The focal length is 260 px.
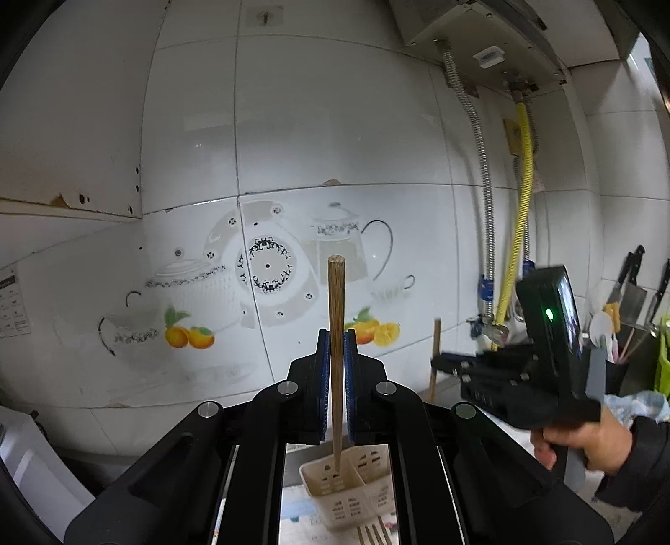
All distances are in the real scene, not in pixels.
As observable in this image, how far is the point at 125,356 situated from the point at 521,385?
426mm

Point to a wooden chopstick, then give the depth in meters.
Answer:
[336,336], 0.112 meters

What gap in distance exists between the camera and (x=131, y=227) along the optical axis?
9.00 inches

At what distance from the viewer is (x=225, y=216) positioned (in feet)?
0.894

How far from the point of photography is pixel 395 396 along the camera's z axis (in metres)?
0.074

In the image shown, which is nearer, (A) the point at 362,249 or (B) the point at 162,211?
(B) the point at 162,211

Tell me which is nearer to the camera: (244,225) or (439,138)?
(244,225)

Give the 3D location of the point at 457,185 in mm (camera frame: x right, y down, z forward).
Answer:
(204, -146, 390)

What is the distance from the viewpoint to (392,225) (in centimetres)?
35.3

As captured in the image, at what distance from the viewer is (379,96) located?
0.319m

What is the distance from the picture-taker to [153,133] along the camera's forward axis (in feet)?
0.723

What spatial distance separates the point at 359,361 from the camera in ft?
0.317

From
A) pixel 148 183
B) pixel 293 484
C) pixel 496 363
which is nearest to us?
pixel 496 363

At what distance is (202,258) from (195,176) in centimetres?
9.7

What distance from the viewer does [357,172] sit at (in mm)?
323

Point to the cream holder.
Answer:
(335, 491)

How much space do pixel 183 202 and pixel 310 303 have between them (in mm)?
200

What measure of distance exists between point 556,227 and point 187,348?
2.492 ft

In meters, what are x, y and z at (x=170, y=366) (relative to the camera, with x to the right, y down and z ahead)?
(-0.217, 0.122, 0.266)
